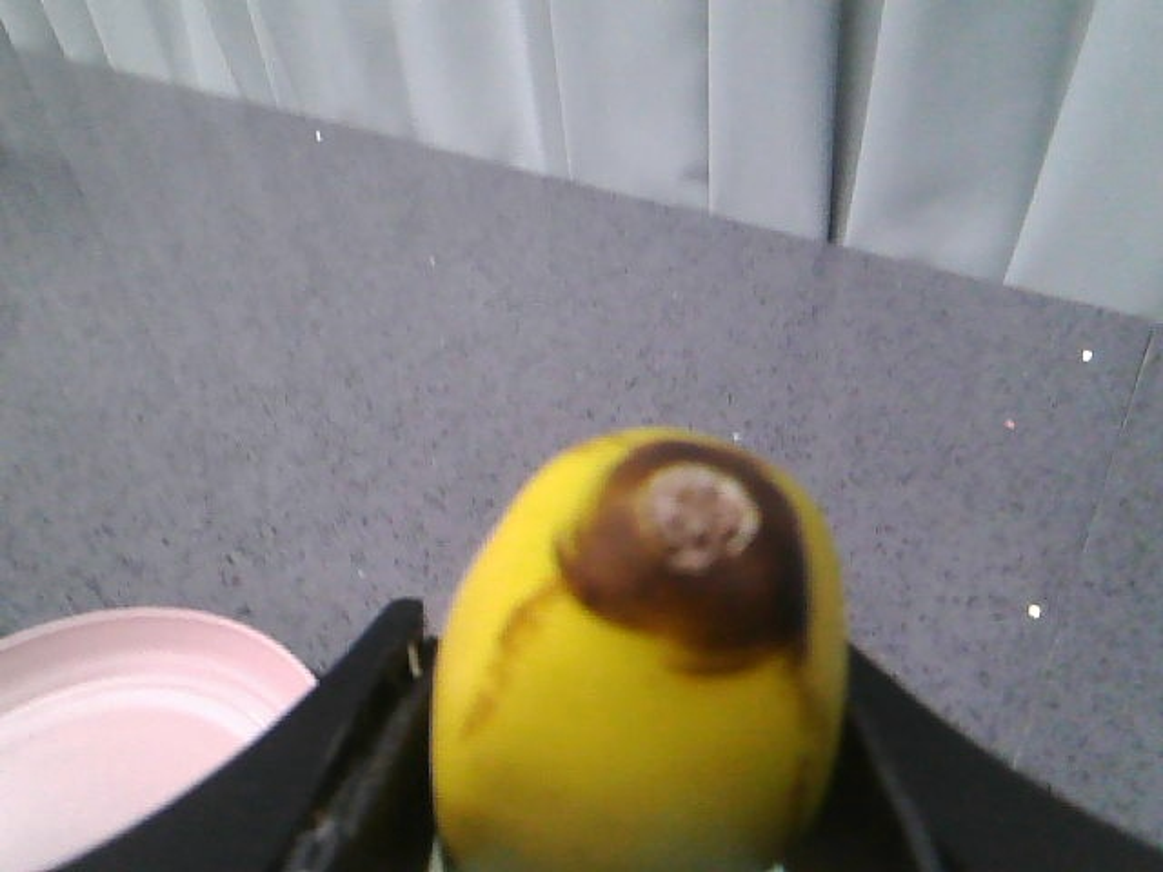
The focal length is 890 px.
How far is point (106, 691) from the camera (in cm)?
34.0
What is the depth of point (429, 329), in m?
0.529
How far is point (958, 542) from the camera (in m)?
0.388
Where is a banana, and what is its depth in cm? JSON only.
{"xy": [644, 654], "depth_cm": 6.9}
